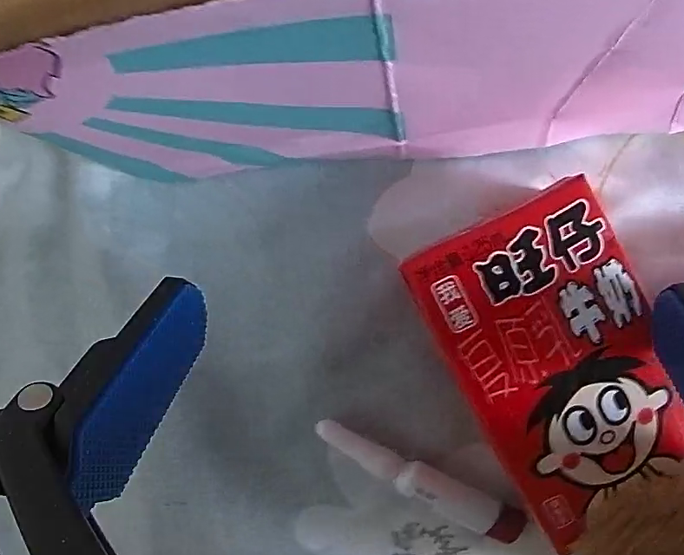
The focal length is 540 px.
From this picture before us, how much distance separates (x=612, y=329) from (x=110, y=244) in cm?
13.8

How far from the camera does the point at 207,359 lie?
0.15m

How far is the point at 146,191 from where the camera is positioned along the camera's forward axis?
15.0cm

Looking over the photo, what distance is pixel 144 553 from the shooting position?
14.3cm

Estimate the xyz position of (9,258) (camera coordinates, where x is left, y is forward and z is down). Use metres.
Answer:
(0.109, 0.150, -0.001)

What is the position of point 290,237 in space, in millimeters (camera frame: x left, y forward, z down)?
(14, 147, -11)

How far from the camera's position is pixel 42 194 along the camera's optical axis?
5.95 inches

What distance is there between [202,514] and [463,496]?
0.07m

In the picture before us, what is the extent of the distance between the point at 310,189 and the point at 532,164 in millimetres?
63

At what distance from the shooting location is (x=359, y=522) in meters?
0.14

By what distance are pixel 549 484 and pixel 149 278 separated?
11.8cm

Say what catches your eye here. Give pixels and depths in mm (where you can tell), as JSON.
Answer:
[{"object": "red milk carton", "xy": [555, 358], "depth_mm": 115}, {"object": "cardboard box", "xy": [430, 62]}]

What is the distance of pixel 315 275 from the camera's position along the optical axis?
147 millimetres

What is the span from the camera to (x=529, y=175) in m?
0.14

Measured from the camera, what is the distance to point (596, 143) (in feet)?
0.45
